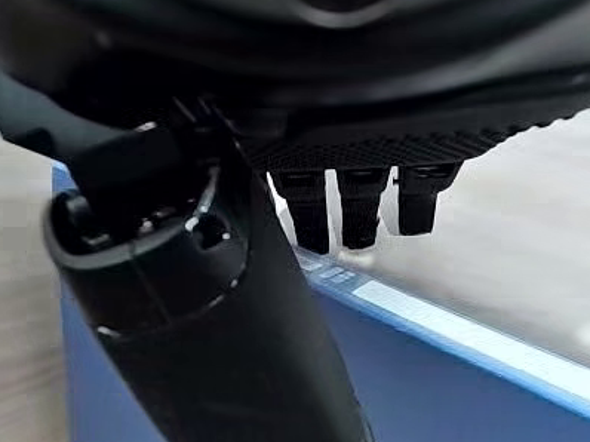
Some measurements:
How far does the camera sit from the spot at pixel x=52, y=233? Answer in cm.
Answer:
5.9 centimetres
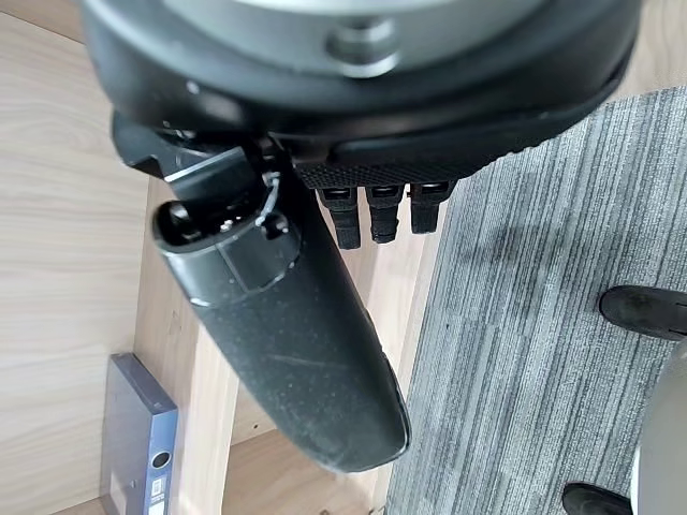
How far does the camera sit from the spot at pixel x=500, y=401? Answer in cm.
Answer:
60.2 centimetres
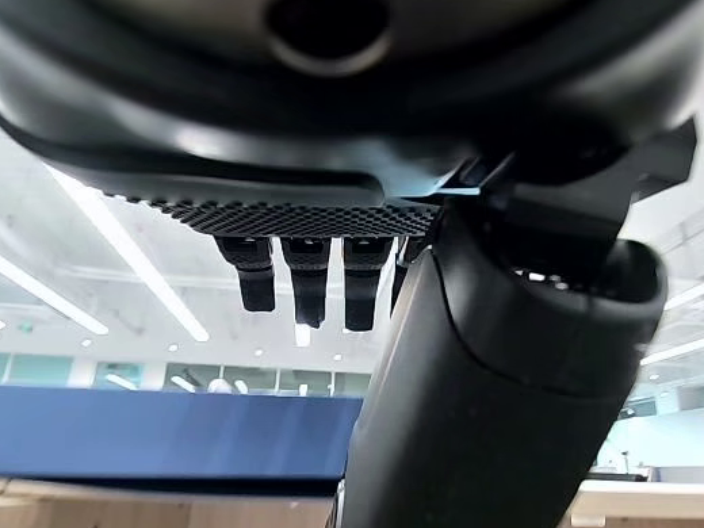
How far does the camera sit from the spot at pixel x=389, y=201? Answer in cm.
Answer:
7.3 centimetres
